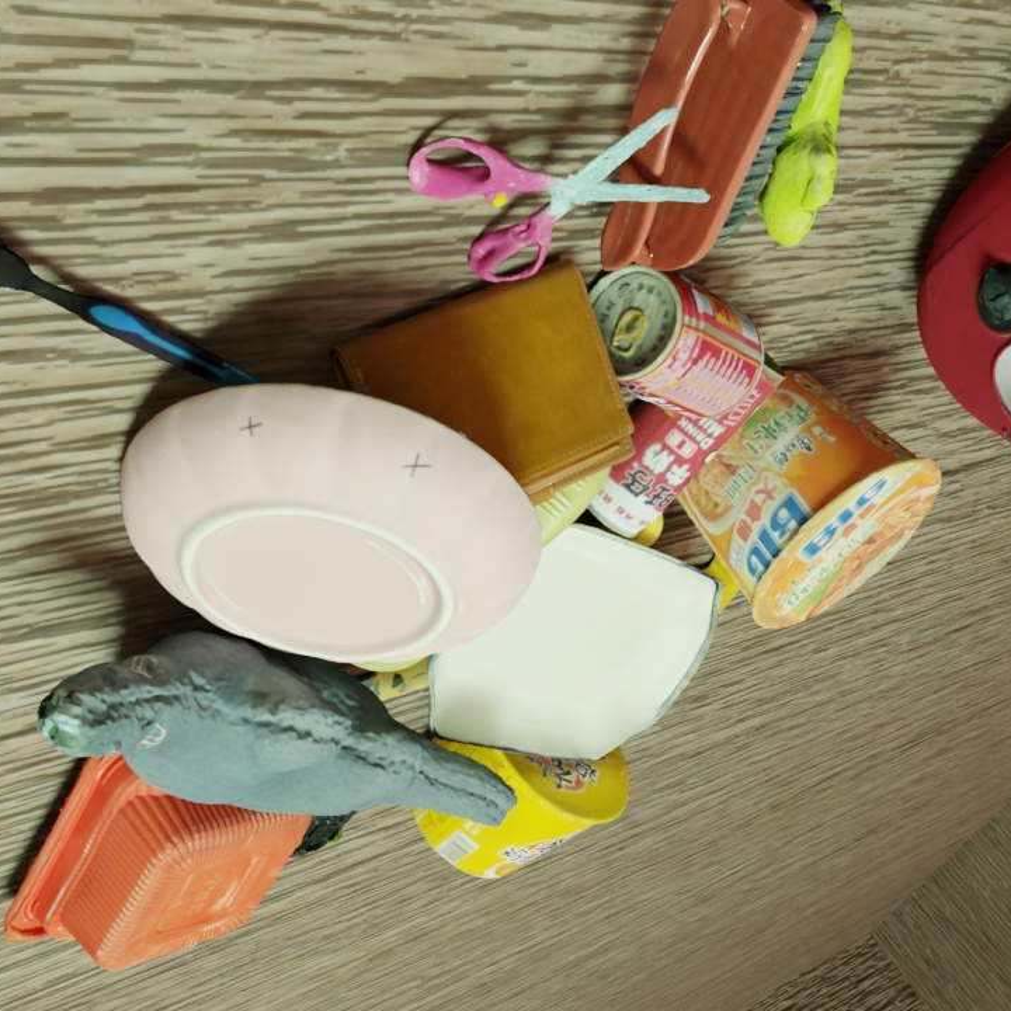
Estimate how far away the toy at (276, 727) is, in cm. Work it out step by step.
Edge pixels: (55, 685), (509, 812)
Real size ≈ 24.7 cm
Size in the image = √((509 - 55)² + (812 - 685)²) = 471 px
Focal length ≈ 1290 px
Depth = focal length × real size / size in the image = 1290 × 24.7 / 471 = 67.6 cm
